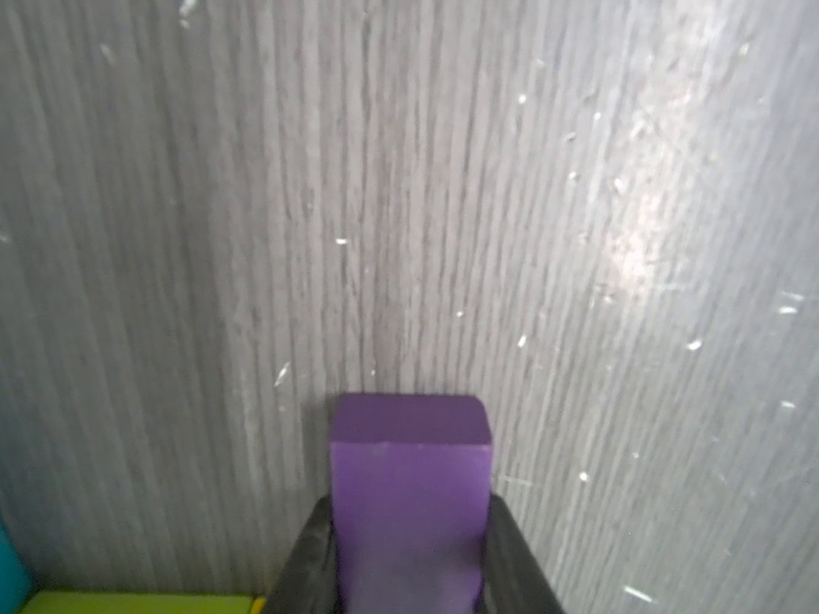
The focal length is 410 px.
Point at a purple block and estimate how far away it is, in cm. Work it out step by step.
Location: (410, 446)
Endpoints: (336, 532), (484, 532)
Span in the image = 484 - 336 = 148 px
Physical span: about 2.9 cm
Depth = focal length * physical span / span in the image = 410 * 2.9 / 148 = 8.0 cm
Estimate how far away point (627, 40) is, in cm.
6.1
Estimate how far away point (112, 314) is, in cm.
7.9
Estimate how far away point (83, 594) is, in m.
0.109
